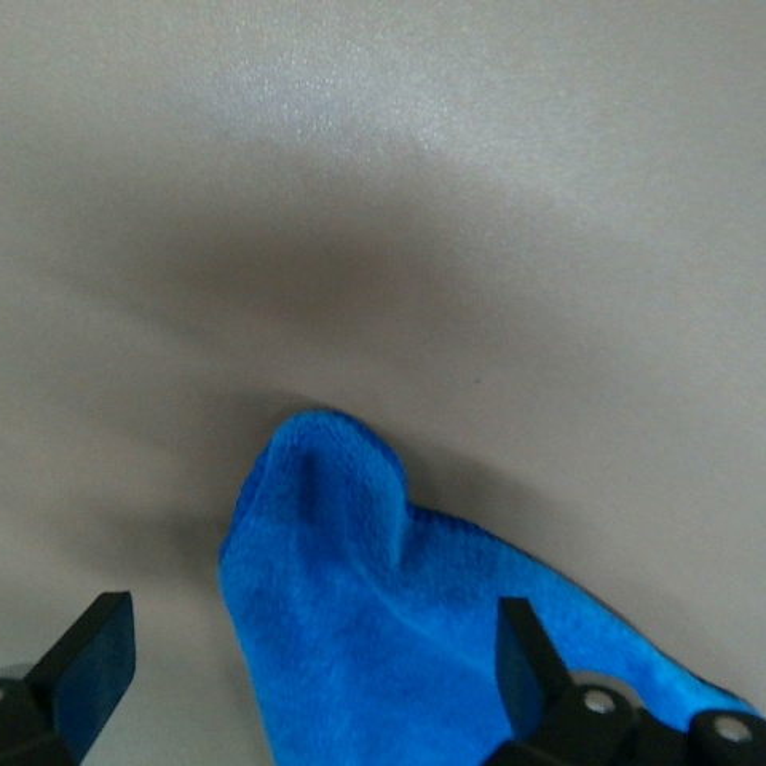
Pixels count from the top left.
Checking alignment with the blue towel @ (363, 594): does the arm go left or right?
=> right
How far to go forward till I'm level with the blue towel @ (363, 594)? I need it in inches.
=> approx. 0.9 in
